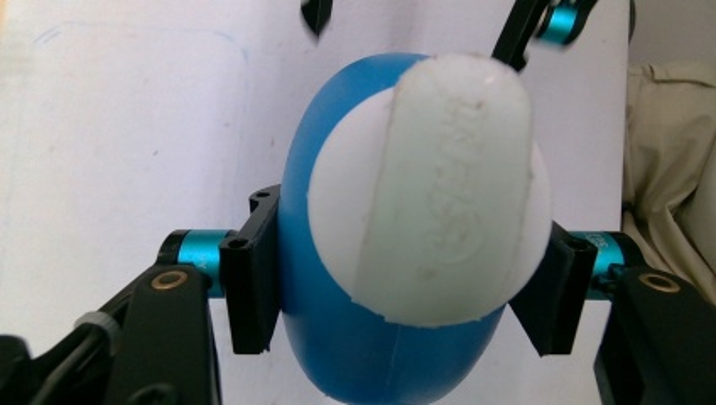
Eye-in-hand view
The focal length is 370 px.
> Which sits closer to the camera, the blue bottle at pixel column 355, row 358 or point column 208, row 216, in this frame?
The blue bottle at pixel column 355, row 358, by the look of it.
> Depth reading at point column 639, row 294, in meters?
Approximately 0.066 m.
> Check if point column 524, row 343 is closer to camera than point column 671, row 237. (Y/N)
Y
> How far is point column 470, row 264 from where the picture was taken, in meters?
The camera is 0.062 m from point column 470, row 264.
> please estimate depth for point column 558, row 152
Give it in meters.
It's roughly 0.284 m from the lens.
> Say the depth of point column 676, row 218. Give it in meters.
Around 0.417 m.
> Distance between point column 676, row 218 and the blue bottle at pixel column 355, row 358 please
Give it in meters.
They're about 0.498 m apart.
